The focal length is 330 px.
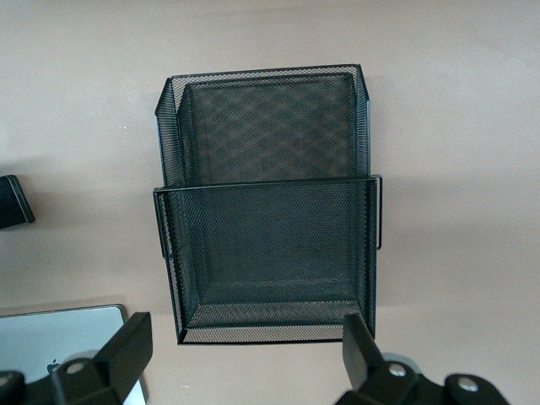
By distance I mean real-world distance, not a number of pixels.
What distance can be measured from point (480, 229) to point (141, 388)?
65.9 cm

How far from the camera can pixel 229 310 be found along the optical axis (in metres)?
0.466

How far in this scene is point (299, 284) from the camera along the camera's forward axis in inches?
21.24

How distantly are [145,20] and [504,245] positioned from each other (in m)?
0.652

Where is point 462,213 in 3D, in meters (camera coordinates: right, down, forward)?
(0.300, 0.016, 0.510)

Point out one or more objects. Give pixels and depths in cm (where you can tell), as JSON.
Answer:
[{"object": "black wire-mesh basket", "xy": [266, 181]}, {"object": "closed silver laptop", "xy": [51, 337], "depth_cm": 58.9}]

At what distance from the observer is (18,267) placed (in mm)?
567

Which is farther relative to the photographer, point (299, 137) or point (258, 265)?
point (258, 265)

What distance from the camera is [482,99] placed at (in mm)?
472

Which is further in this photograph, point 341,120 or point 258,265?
point 258,265

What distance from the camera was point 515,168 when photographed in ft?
1.611

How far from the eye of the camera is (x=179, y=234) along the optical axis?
0.425 m

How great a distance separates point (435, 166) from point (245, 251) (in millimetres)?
325

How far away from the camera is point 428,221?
51.5 cm

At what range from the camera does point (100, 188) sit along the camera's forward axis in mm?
529

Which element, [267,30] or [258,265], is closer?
[267,30]

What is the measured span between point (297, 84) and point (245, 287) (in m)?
0.331

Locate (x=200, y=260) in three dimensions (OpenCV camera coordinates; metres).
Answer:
(-0.114, 0.089, 0.517)
